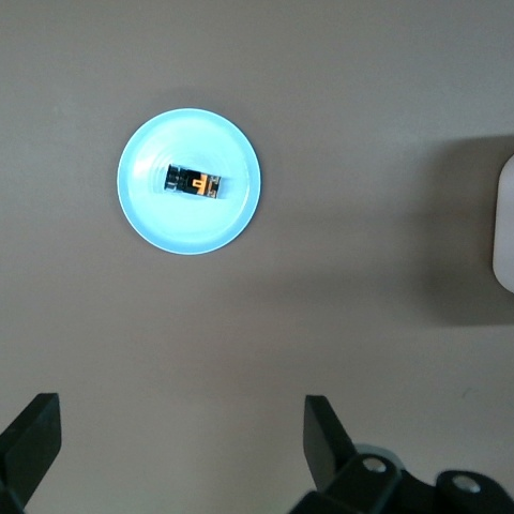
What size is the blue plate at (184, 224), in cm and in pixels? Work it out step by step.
True size ≈ 18.6 cm
Edges: (156, 116), (221, 246)
Size in pixels = sqrt((221 - 156)^2 + (246 - 116)^2) = 145 px
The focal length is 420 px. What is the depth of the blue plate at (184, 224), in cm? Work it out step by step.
Distance = focal length * true size / size in pixels = 420 * 18.6 / 145 = 53.9 cm
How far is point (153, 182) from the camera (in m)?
0.552
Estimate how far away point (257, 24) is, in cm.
51.9
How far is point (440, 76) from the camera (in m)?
0.524
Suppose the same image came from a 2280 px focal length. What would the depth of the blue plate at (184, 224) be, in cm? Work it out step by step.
Distance = focal length * true size / size in pixels = 2280 * 18.6 / 145 = 292.5 cm
